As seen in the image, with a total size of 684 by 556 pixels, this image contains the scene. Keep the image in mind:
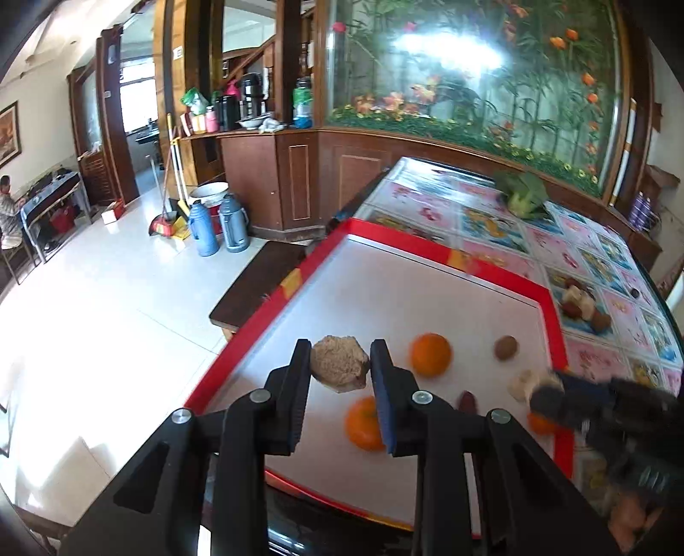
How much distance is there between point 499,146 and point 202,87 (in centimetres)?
192.2

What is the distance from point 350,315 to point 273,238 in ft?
4.879

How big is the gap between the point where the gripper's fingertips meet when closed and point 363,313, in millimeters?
90

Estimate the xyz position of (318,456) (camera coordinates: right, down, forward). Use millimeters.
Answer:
(-12, 103, 130)

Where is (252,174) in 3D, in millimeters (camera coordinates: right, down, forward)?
(-505, -623, 1377)

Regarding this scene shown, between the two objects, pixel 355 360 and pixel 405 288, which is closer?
pixel 355 360

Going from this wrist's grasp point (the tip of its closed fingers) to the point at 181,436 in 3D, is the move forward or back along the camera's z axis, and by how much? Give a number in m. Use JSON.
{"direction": "back", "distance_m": 0.081}

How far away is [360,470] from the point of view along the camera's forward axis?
0.407ft

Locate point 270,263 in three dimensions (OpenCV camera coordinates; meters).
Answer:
(-0.190, -0.051, 0.708)

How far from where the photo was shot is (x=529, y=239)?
1.209ft

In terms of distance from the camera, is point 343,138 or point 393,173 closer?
point 393,173

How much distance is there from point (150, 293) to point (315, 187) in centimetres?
116.4

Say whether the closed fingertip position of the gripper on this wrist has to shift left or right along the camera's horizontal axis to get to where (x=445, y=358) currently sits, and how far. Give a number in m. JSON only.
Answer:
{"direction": "right", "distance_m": 0.071}

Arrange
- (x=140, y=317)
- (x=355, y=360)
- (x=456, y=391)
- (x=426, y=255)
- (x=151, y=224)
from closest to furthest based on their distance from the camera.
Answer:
(x=355, y=360), (x=456, y=391), (x=426, y=255), (x=140, y=317), (x=151, y=224)

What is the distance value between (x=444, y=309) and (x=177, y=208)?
215.9cm

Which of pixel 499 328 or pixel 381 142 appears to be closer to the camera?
pixel 499 328

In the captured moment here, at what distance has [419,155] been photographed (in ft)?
3.803

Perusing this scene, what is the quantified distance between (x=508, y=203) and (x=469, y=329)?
38.2 cm

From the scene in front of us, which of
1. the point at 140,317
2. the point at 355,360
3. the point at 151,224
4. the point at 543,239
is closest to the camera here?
the point at 355,360

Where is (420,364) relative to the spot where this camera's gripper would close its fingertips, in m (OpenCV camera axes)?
(0.054, 0.019, 0.031)

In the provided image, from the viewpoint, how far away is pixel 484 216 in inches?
16.43

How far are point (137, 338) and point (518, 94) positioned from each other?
2274 millimetres

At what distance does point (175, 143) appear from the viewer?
53.97 inches

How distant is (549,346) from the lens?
189mm

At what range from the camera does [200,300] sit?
1.237 m

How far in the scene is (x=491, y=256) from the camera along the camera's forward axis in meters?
0.316

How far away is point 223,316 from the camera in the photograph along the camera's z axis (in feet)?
1.830
